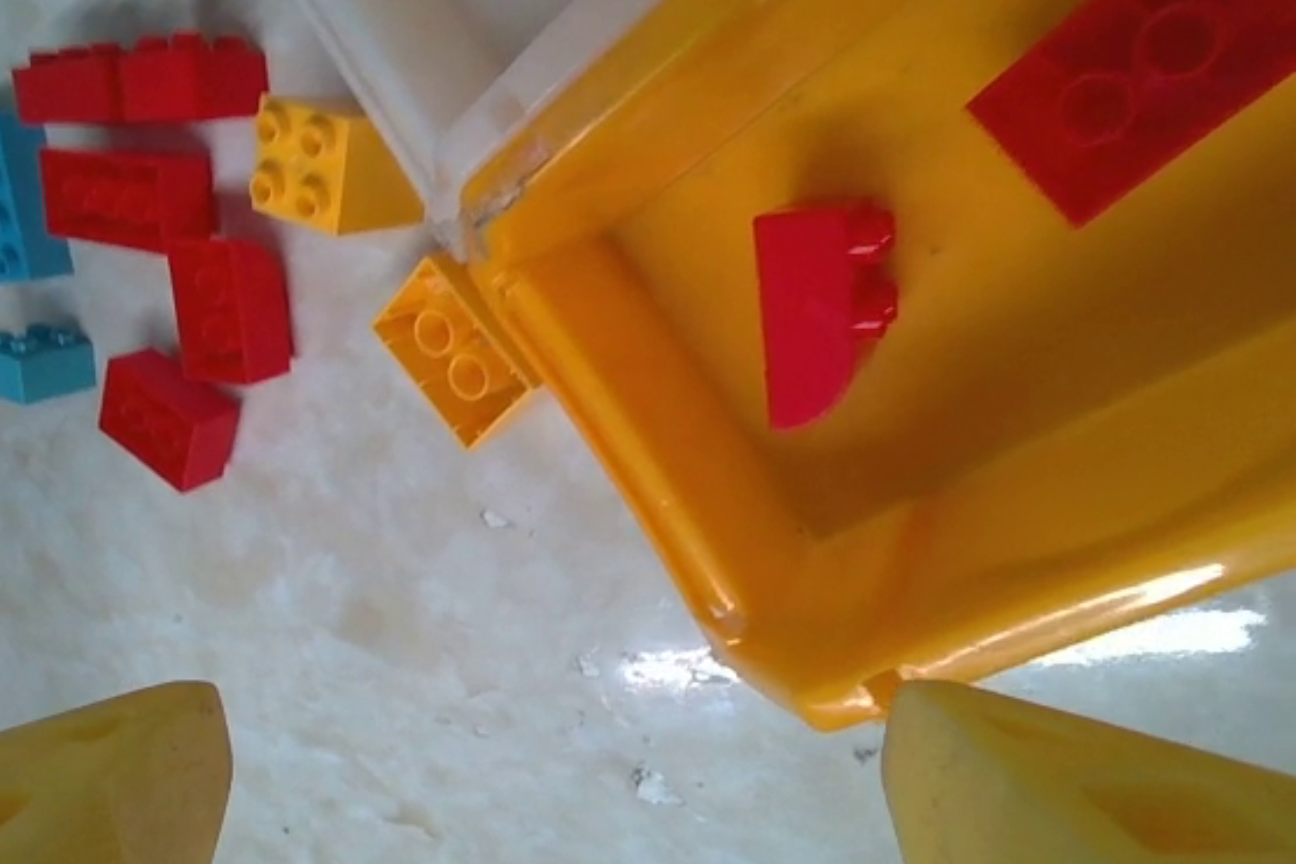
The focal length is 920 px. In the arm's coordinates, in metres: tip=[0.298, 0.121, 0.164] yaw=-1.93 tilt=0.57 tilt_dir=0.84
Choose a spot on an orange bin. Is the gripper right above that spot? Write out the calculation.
Orange bin: at (667, 464)
Where the gripper would land: (874, 388)
Gap right in the image ≈ -0.037 m
Gap up in the image ≈ -0.014 m
Image right, in the arm's axes = (cos(yaw), sin(yaw)) = (cos(-1.93), sin(-1.93)) = (-0.352, -0.936)
Image up, in the arm's axes = (-sin(yaw), cos(yaw)) = (0.936, -0.352)
Move = gap right · image right + gap up · image up = -0.037 · (-0.352, -0.936) + (-0.014) · (0.936, -0.352) = (0.000, 0.040) m
Target = tip + move = (0.298, 0.121) + (0.000, 0.040) = (0.298, 0.161) m
Length of the move = √(0.000² + 0.040²) = 0.040 m
Lined up (within 0.02 m)? 0.040 ≥ 0.02, so no
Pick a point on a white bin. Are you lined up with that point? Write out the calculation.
White bin: at (346, 17)
Where the gripper would land: (874, 388)
Gap right in the image ≈ -0.122 m
Gap up in the image ≈ 0.088 m
Image right, in the arm's axes = (cos(yaw), sin(yaw)) = (cos(-1.93), sin(-1.93)) = (-0.352, -0.936)
Image up, in the arm's axes = (-sin(yaw), cos(yaw)) = (0.936, -0.352)
Move = gap right · image right + gap up · image up = -0.122 · (-0.352, -0.936) + 0.088 · (0.936, -0.352) = (0.125, 0.083) m
Target = tip + move = (0.298, 0.121) + (0.125, 0.083) = (0.423, 0.204) m
Length of the move = √(0.125² + 0.083²) = 0.150 m
Lined up (within 0.02 m)? 0.150 ≥ 0.02, so no
